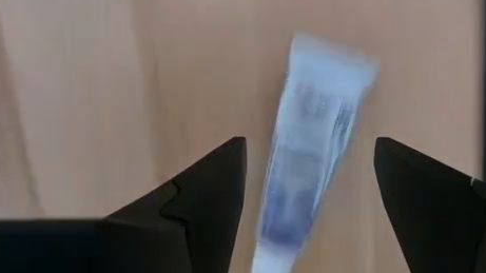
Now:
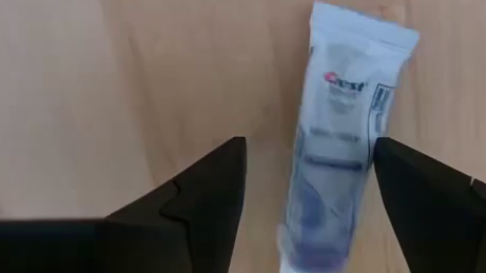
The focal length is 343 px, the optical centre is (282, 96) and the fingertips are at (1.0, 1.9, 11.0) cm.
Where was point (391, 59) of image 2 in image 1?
[354, 84]
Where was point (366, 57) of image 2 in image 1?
[334, 80]
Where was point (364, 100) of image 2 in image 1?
[330, 115]
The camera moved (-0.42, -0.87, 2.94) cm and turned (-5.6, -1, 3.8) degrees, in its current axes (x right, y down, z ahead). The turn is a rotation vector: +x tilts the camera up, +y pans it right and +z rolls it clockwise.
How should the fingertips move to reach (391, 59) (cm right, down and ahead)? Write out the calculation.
Same point in image 1: (354, 84)
Lens distortion: small
Without the rotation = (354, 84) rotated by (5.6, 1, -3.8) degrees = (359, 45)
Parallax in x = 359 - 391 = -32 px
Pixels from centre = 359 - 282 = 77 px
Depth = (focal length · move right - pixels from centre · move ahead) / parallax = (343 · (-0.42) - 77 · 2.94) / (-32) = (-144.06 - 226.38) / (-32) = -370.44 / (-32) = 11.6 cm
Right of the camera = (x - centre x) · depth / focal length = (391 - 282) · 11.6 / 343 = 3.7 cm
Down from the camera = (y - centre y) · depth / focal length = (59 - 96) · 11.6 / 343 = -1.3 cm
Offset = (right, down, depth) - fingertips = (3.7, -1.3, 11.6) - (1.0, 1.9, 11.0) = (2.7, -3.2, 0.6) cm
Between the fingers? no
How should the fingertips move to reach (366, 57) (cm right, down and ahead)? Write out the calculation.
Same point in image 1: (334, 80)
Lens distortion: small
Without the rotation = (334, 80) rotated by (5.6, 1, -3.8) degrees = (338, 42)
Parallax in x = 338 - 366 = -28 px
Pixels from centre = 338 - 282 = 56 px
Depth = (focal length · move right - pixels from centre · move ahead) / parallax = (343 · (-0.42) - 56 · 2.94) / (-28) = (-144.06 - 164.64) / (-28) = -308.7 / (-28) = 11.0 cm
Right of the camera = (x - centre x) · depth / focal length = (366 - 282) · 11.0 / 343 = 2.7 cm
Down from the camera = (y - centre y) · depth / focal length = (57 - 96) · 11.0 / 343 = -1.3 cm
Offset = (right, down, depth) - fingertips = (2.7, -1.3, 11.0) - (1.0, 1.9, 11.0) = (1.7, -3.2, 0.0) cm
Between the fingers? no
